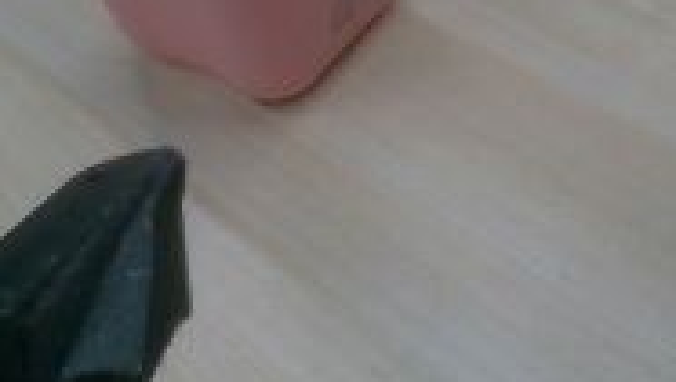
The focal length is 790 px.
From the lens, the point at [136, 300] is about 0.085m away.
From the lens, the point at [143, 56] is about 0.236m away.
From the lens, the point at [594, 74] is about 0.207m away.
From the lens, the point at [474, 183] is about 0.193m away.
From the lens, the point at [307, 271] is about 0.185m away.
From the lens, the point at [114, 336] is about 0.081m away.
